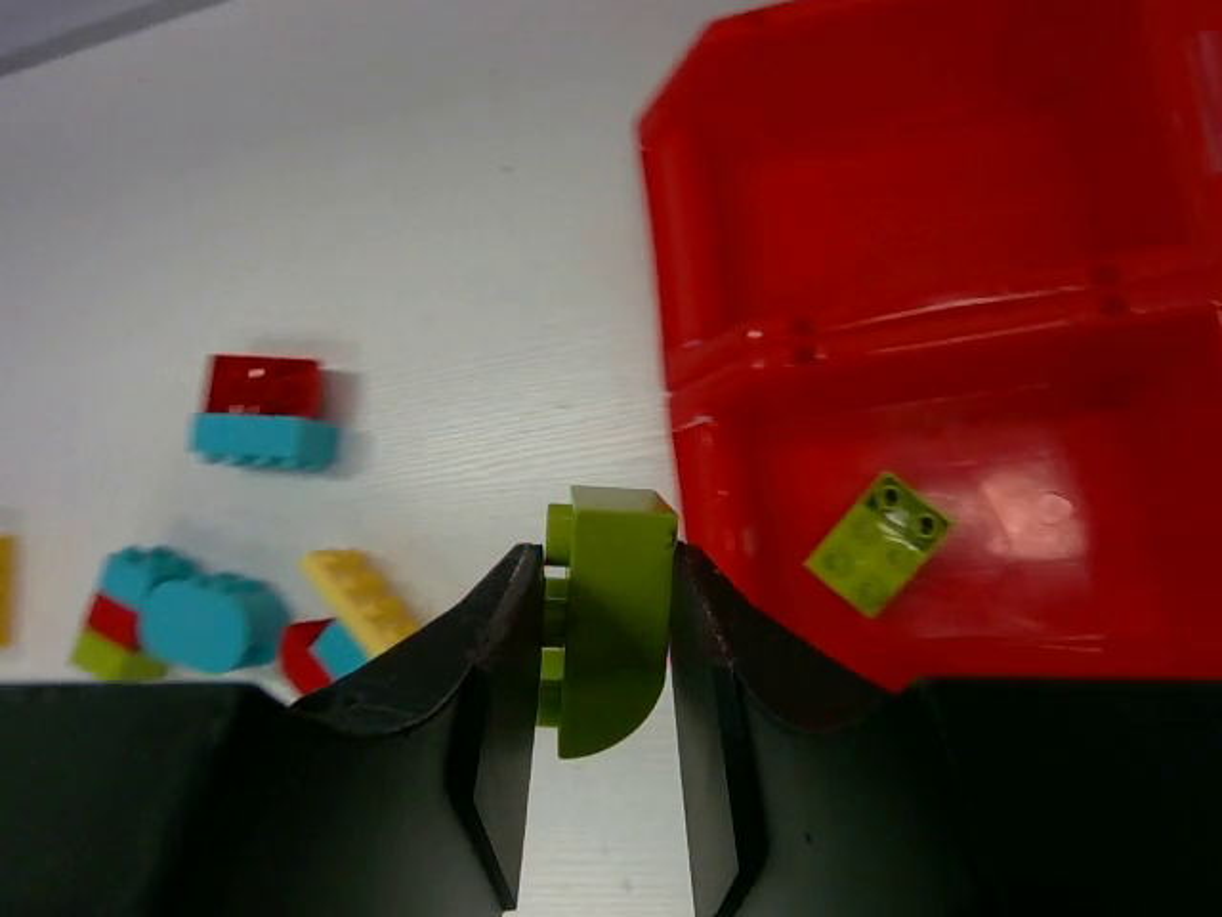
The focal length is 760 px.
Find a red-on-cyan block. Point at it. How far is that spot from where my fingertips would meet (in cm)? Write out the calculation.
Where the fingertips would meet: at (604, 561), depth: about 14.9 cm
Red-on-cyan block: at (277, 386), depth: about 36.3 cm
Forward = object depth - fingertip depth = 36.3 - 14.9 = 21.4 cm
Right of the fingertips: about -15.8 cm
Down from the fingertips: about -5.4 cm
Total distance = sqrt(forward^2 + right^2 + down^2) = sqrt(21.4^2 + (-15.8)^2 + (-5.4)^2) = 27.1 cm
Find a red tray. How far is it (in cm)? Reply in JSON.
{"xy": [936, 211], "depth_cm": 30.6}
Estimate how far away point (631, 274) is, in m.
0.34
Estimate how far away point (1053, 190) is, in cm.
29.5
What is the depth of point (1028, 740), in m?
0.03
